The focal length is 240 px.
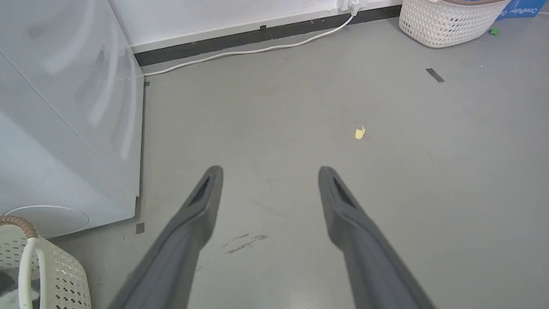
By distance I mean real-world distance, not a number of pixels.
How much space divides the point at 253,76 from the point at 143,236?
1.660 ft

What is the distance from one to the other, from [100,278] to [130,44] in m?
0.627

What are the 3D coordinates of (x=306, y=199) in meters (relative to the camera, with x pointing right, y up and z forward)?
(0.062, -0.089, 0.477)

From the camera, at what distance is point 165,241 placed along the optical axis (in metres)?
0.069

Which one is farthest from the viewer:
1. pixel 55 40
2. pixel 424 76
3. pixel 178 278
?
pixel 424 76

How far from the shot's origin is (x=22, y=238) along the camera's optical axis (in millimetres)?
313

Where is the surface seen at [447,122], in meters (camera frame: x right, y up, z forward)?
(0.419, 0.077, 0.596)

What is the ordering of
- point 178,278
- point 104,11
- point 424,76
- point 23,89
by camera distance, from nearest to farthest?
1. point 178,278
2. point 23,89
3. point 104,11
4. point 424,76

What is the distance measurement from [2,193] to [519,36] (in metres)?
1.396

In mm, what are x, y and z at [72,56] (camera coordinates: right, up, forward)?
(-307, 149, 344)

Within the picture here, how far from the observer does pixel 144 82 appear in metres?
0.711

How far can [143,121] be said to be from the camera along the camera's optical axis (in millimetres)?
610

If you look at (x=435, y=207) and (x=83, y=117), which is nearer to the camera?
(x=83, y=117)

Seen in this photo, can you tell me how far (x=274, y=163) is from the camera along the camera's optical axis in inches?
20.78

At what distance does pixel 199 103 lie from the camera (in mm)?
641

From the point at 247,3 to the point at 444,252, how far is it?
769mm

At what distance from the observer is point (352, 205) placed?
3.59 inches

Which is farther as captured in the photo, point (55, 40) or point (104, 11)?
point (104, 11)

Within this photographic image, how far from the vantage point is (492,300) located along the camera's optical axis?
37.1cm

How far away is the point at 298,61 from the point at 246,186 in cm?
45.1

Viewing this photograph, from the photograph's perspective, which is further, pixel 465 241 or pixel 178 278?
pixel 465 241

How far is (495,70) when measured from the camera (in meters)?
0.715

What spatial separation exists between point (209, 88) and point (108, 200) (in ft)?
1.369
